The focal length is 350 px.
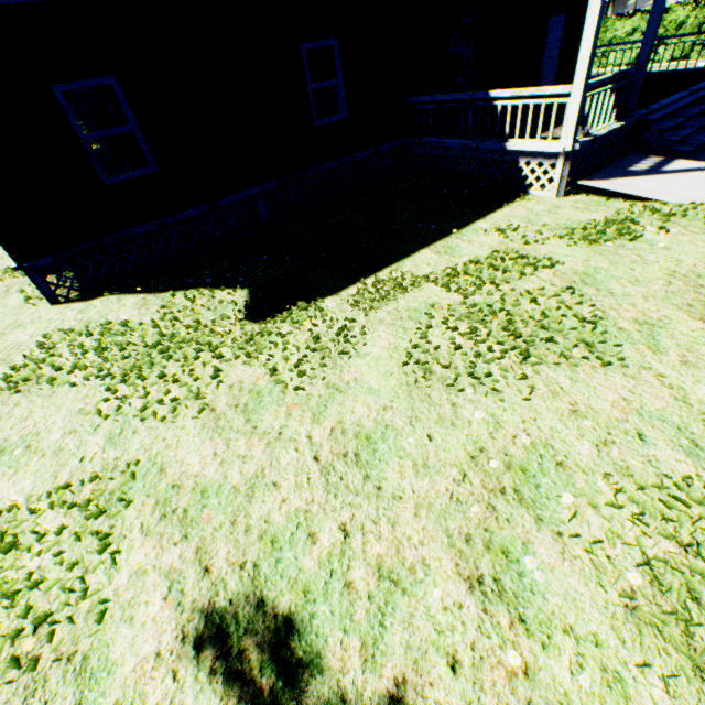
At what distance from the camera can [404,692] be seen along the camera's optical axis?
7.02ft

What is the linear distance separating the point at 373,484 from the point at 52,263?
791 cm

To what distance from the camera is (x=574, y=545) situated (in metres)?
2.57

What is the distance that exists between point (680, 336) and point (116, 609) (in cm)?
591

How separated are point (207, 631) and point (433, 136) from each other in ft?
40.2

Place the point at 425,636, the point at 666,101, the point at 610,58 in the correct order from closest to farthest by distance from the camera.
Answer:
the point at 425,636 < the point at 666,101 < the point at 610,58

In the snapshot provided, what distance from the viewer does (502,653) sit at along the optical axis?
7.25 ft

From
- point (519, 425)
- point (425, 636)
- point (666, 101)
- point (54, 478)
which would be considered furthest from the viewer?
point (666, 101)

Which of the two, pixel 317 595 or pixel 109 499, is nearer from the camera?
pixel 317 595

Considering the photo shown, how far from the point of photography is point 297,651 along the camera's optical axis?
234 cm

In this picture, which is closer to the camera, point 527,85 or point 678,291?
point 678,291

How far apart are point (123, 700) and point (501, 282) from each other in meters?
5.46

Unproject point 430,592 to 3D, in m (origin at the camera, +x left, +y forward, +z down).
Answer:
(-0.55, 2.49, 1.69)

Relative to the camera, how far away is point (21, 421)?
4.47 m

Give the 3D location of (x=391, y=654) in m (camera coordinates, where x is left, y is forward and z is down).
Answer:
(-0.25, 2.27, 1.95)

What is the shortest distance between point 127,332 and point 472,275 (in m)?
5.61

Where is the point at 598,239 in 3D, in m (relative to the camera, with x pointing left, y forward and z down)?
(-4.05, 5.79, -1.86)

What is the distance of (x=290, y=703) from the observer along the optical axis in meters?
2.17

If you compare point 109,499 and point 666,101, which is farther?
point 666,101

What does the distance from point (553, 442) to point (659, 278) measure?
3256 mm

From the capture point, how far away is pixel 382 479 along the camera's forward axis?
3.15 meters

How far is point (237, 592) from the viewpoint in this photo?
8.66ft

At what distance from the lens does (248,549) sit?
9.36 ft
